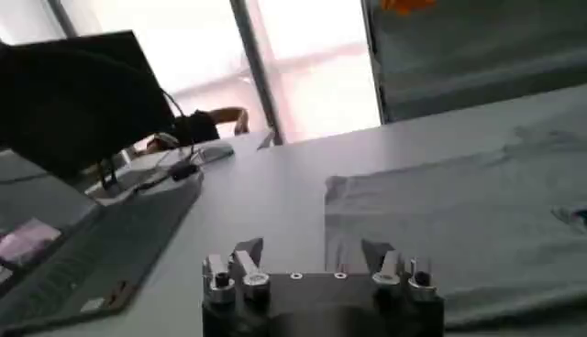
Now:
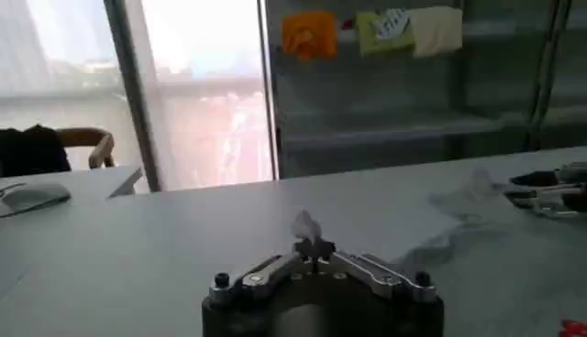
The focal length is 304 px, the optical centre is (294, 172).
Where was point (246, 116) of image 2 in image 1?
[349, 80]
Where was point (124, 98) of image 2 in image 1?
[248, 80]
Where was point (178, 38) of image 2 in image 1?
[287, 18]
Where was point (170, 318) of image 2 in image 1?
[305, 205]
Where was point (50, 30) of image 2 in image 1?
[196, 35]
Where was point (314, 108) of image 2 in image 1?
[418, 60]
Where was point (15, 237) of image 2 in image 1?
[212, 175]
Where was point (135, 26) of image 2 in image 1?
[253, 16]
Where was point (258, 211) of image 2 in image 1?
[359, 148]
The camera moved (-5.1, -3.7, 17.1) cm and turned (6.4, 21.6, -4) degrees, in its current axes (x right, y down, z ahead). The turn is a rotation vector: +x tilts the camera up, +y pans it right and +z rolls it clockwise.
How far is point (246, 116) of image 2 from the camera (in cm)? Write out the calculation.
In image 1: (349, 80)
Lens distortion: small
With the camera's turn undone = (349, 80) rotated by (-6.4, -21.6, 4) degrees = (238, 116)
Parallax in x = 238 - 246 = -8 px, too small to triangulate
Depth by eye: about 164.6 cm
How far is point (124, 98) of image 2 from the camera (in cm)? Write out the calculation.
In image 1: (248, 80)
Lens distortion: small
With the camera's turn undone = (248, 80) rotated by (-6.4, -21.6, 4) degrees = (127, 99)
Parallax in x = 127 - 124 = 3 px, too small to triangulate
Depth by eye: about 157.5 cm
